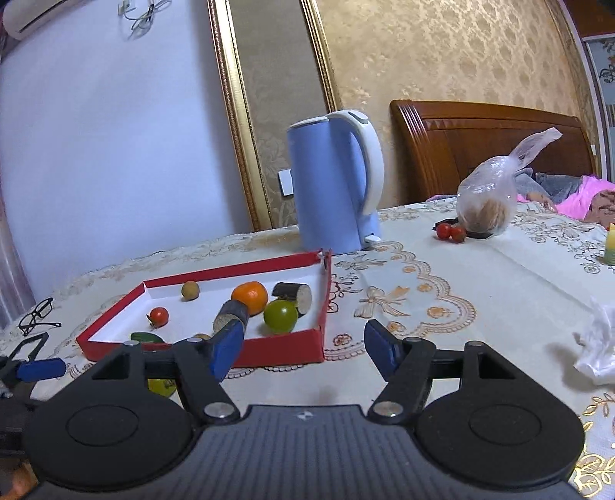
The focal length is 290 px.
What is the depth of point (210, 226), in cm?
107.6
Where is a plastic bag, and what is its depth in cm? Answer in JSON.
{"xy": [487, 193], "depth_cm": 36.5}
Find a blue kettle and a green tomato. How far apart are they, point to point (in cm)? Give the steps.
Blue kettle: pixel (336, 153), depth ≈ 43.8 cm
Green tomato: pixel (280, 313), depth ≈ 28.0 cm
Gap in the image plane ≈ 23.3 cm
Depth gap = 43.8 - 28.0 = 15.8 cm
Total distance = sqrt(gap in the image plane^2 + depth gap^2) = sqrt(23.3^2 + 15.8^2) = 28.2 cm
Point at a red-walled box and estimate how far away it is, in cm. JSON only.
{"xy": [191, 318], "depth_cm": 35.5}
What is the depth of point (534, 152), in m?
0.286
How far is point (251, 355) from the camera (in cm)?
23.5
